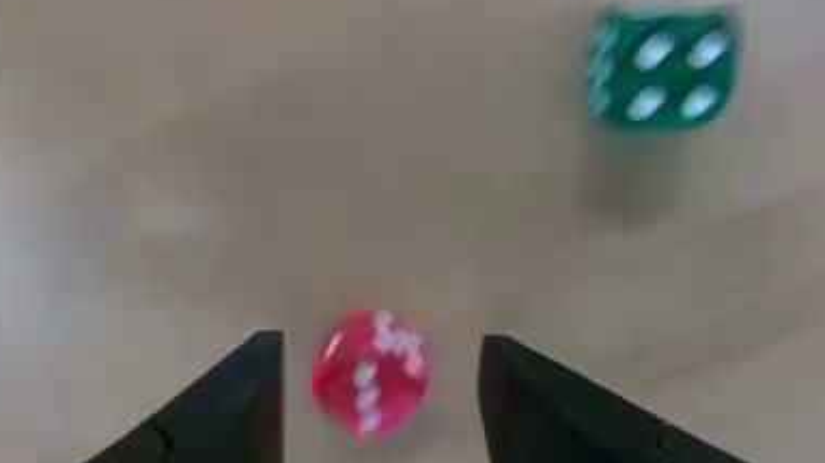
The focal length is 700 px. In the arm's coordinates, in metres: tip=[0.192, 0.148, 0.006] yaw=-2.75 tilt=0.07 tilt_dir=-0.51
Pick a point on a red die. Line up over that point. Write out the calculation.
Red die: pixel (369, 373)
Spot straight below the gripper: (381, 376)
Error right in the picture ≈ -0.002 m
Error up in the picture ≈ 0.004 m
Picture right, in the arm's axes = (cos(yaw), sin(yaw)) = (cos(-2.75), sin(-2.75)) = (-0.924, -0.382)
Picture up, in the arm's axes = (-sin(yaw), cos(yaw)) = (0.382, -0.924)
Move = error right × picture right + error up × picture up = -0.002 × (-0.924, -0.382) + 0.004 × (0.382, -0.924) = (0.003, -0.003) m
Target = tip + move = (0.192, 0.148) + (0.003, -0.003) = (0.195, 0.145) m
Distance to move = √(0.003² + (-0.003)²) = 0.004 m
Lined up to begin with (within 0.02 m)? 0.004 < 0.02, so yes
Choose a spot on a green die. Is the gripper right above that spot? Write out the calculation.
Green die: pixel (660, 67)
Spot straight below the gripper: (381, 376)
Error right in the picture ≈ 0.030 m
Error up in the picture ≈ 0.047 m
Picture right, in the arm's axes = (cos(yaw), sin(yaw)) = (cos(-2.75), sin(-2.75)) = (-0.924, -0.382)
Picture up, in the arm's axes = (-sin(yaw), cos(yaw)) = (0.382, -0.924)
Move = error right × picture right + error up × picture up = 0.030 × (-0.924, -0.382) + 0.047 × (0.382, -0.924) = (-0.010, -0.055) m
Target = tip + move = (0.192, 0.148) + (-0.010, -0.055) = (0.182, 0.093) m
Distance to move = √((-0.010)² + (-0.055)²) = 0.056 m
Lined up (within 0.02 m)? 0.056 ≥ 0.02, so no
